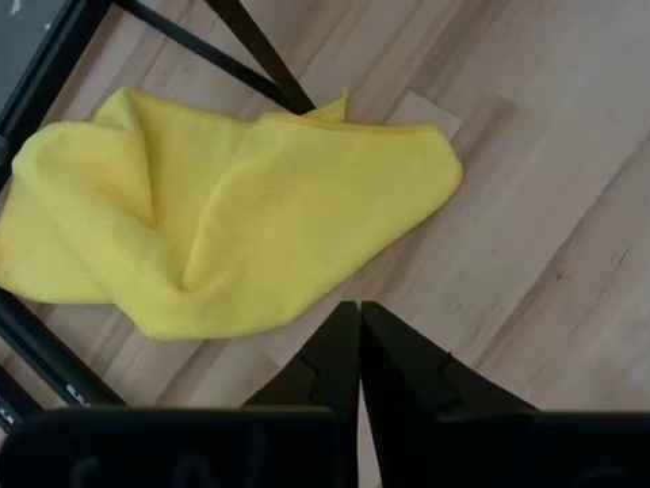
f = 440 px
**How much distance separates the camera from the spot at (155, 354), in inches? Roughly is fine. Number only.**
13

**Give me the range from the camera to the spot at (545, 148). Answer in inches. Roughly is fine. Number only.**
11

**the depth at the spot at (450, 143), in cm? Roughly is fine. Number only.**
29

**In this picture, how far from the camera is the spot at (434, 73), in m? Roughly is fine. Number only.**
0.29

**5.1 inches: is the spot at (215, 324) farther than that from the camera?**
yes

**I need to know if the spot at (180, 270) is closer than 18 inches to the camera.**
yes

